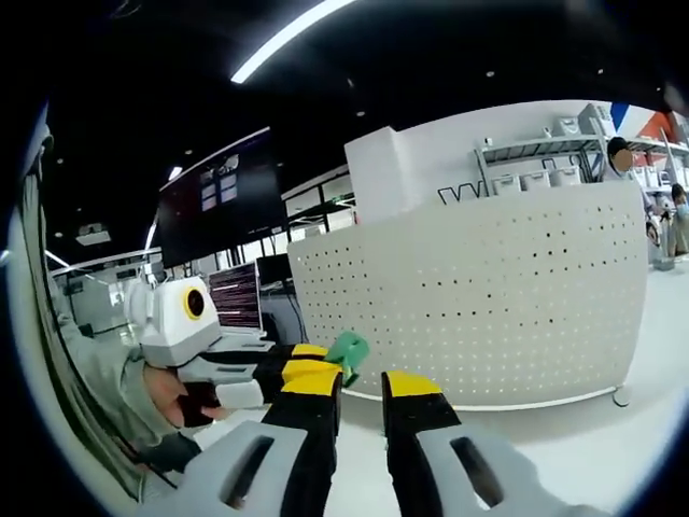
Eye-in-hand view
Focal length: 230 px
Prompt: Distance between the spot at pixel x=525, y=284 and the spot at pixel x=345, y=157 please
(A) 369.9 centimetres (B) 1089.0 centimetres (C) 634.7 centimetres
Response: (A)

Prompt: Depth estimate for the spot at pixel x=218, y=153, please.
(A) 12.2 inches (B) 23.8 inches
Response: (B)

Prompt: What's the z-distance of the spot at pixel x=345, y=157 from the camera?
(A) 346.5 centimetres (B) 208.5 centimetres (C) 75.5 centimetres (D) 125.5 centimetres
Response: (A)

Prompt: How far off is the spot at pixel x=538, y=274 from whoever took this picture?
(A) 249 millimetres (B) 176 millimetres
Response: (A)

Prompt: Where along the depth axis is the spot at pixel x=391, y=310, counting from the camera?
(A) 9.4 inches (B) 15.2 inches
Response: (B)

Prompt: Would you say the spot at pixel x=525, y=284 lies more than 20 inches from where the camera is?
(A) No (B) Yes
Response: (A)

